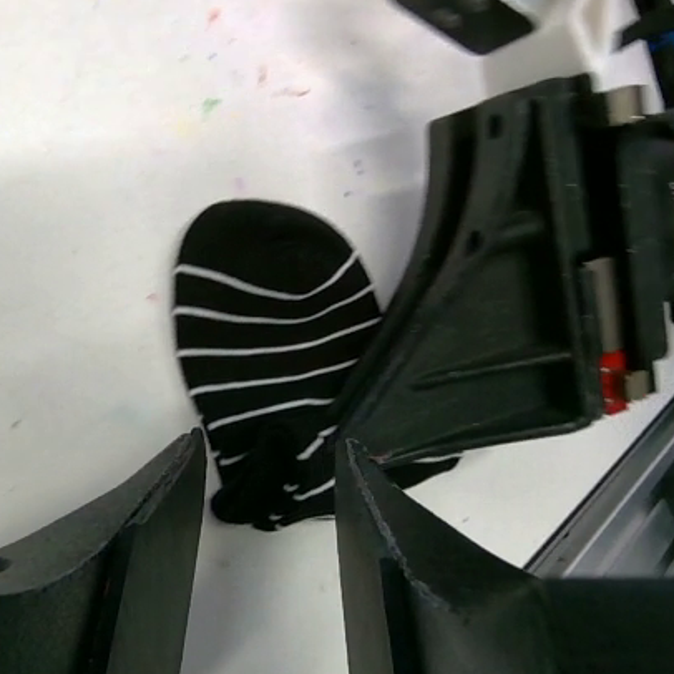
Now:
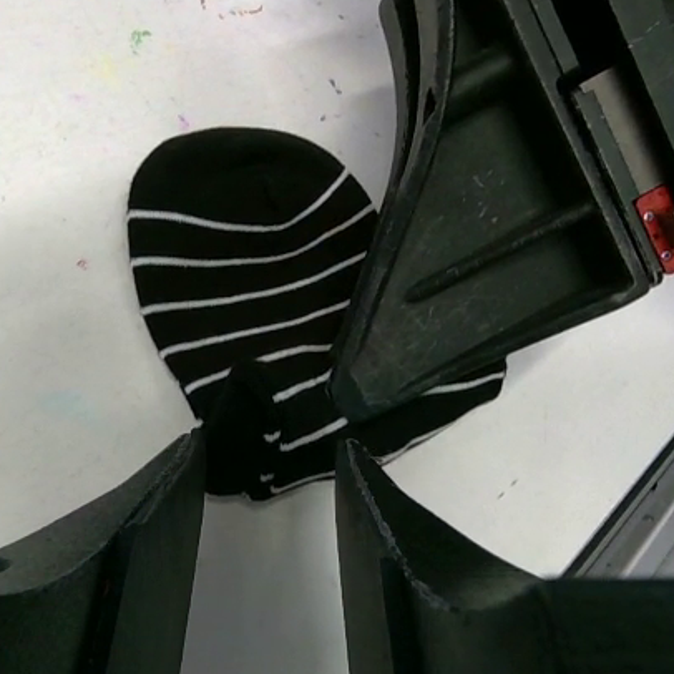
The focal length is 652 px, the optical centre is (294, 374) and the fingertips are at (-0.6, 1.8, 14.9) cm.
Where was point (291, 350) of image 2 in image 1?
[297, 402]
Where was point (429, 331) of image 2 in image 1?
[422, 414]
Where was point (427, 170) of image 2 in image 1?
[457, 293]
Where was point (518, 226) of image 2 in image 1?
[509, 350]
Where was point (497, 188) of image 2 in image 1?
[500, 315]
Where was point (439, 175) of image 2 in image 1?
[462, 297]
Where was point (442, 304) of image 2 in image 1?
[437, 396]
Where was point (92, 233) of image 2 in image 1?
[158, 271]
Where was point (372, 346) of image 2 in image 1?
[376, 417]
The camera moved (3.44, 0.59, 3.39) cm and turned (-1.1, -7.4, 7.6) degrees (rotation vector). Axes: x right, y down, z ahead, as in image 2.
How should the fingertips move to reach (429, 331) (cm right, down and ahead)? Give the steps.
Same point in image 1: (422, 414)
Lens distortion: small
Without the rotation = (422, 414) rotated by (1.1, 7.4, -7.6) degrees = (515, 379)
Parallax in x = 515 - 429 = 86 px
Pixels from centre = 515 - 294 = 221 px
Depth = (focal length * move right - pixels from centre * move ahead) / parallax = (652 * 3.44 - 221 * 3.39) / 86 = (2242.88 - 749.19) / 86 = 1493.69 / 86 = 17.4 cm
Right of the camera = (x - centre x) * depth / focal length = (429 - 294) * 17.4 / 652 = 3.6 cm
Down from the camera = (y - centre y) * depth / focal length = (331 - 374) * 17.4 / 652 = -1.1 cm
Offset = (right, down, depth) - fingertips = (3.6, -1.1, 17.4) - (-0.6, 1.8, 14.9) = (4.2, -2.9, 2.5) cm
Between the fingers? no
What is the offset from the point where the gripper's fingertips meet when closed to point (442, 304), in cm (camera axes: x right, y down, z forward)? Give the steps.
Same point in image 1: (437, 396)
Lens distortion: small
Without the rotation = (437, 396) rotated by (1.1, 7.4, -7.6) degrees = (529, 359)
Parallax in x = 529 - 442 = 87 px
Pixels from centre = 529 - 294 = 235 px
Depth = (focal length * move right - pixels from centre * move ahead) / parallax = (652 * 3.44 - 235 * 3.39) / 87 = (2242.88 - 796.65) / 87 = 1446.23 / 87 = 16.6 cm
Right of the camera = (x - centre x) * depth / focal length = (442 - 294) * 16.6 / 652 = 3.8 cm
Down from the camera = (y - centre y) * depth / focal length = (304 - 374) * 16.6 / 652 = -1.8 cm
Offset = (right, down, depth) - fingertips = (3.8, -1.8, 16.6) - (-0.6, 1.8, 14.9) = (4.4, -3.6, 1.7) cm
Between the fingers? no
